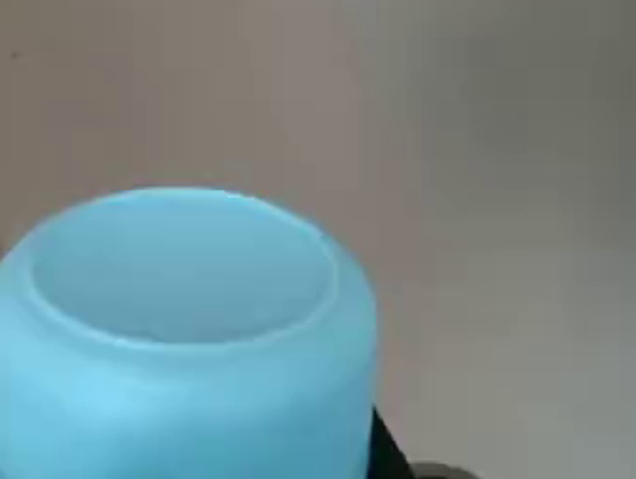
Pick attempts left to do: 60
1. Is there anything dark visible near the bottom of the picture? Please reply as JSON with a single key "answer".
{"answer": "yes"}
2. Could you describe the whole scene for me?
A light blue, rounded object with a circular, slightly recessed face fills the lower left of the view. Behind it is a plain, blurry surface that shifts from brownish pink on the left to grey on the right. A small dark shape pokes out near the bottom, just right of the blue object.
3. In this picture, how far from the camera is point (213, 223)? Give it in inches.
4.6
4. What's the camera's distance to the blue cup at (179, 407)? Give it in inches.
3.5
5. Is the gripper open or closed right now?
I can't tell whether it's open or closed, because the gripper's jaws aren't clearly visible in this view.
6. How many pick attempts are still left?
60 pick attempts
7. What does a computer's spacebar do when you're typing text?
It inserts a blank space
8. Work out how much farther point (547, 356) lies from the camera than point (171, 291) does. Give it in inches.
18.9
